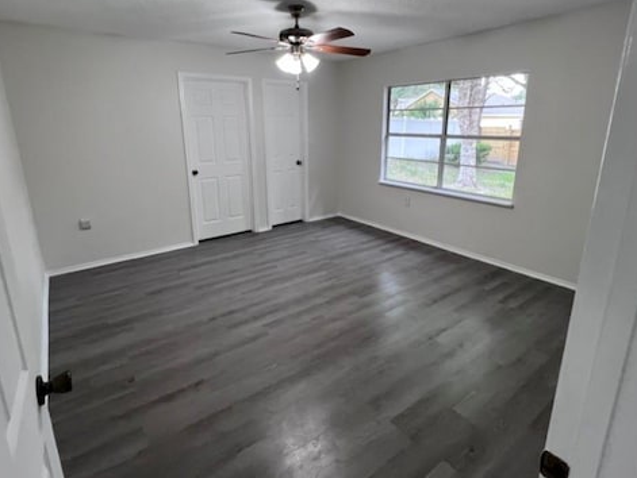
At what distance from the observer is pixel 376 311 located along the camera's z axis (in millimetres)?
2921

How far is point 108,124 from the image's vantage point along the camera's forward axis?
348 cm

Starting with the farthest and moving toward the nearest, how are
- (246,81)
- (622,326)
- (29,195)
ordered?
(246,81) > (29,195) > (622,326)

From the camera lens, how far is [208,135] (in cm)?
419

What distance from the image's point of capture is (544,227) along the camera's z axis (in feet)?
11.1

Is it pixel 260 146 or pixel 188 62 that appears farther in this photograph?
pixel 260 146

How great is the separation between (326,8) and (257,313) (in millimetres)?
2520

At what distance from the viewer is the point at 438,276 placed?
3551mm

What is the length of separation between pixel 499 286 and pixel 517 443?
1784 mm

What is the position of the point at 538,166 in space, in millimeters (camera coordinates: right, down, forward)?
(2082, -707, 3281)

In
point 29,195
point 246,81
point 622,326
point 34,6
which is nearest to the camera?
point 622,326

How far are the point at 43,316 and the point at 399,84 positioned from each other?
4.38 m

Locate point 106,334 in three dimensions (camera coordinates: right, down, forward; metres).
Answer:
(-1.59, 0.69, 2.62)

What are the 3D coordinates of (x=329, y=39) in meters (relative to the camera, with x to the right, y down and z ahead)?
(0.08, -1.55, 2.53)

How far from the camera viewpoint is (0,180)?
5.67 ft

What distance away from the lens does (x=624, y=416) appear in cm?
58

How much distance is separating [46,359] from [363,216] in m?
4.05

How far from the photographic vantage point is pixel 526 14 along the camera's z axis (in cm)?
280

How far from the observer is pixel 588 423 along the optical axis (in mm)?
620

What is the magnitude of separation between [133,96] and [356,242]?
308 centimetres

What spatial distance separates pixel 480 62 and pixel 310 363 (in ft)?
10.9

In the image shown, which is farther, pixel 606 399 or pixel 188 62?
pixel 188 62

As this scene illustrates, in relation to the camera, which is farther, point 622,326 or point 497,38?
point 497,38
